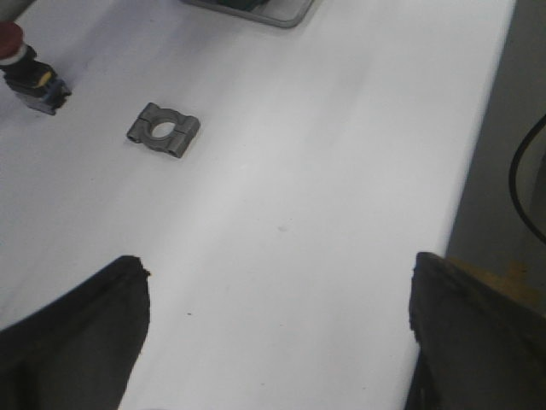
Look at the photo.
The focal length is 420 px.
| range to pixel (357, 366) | 26 cm |
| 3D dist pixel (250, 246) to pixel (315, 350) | 8 cm |
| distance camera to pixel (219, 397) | 26 cm |
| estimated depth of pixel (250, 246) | 31 cm |
